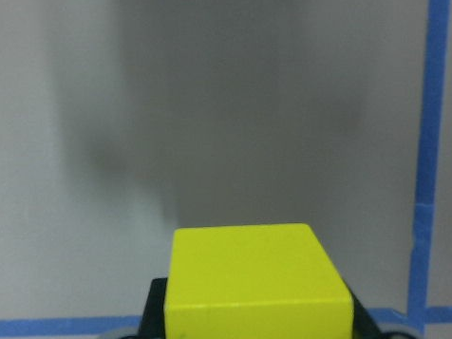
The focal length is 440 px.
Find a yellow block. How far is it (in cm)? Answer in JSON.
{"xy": [258, 300], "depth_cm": 11.8}
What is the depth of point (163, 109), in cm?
20.3
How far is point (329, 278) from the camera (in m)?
0.127
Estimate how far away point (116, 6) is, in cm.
19.4
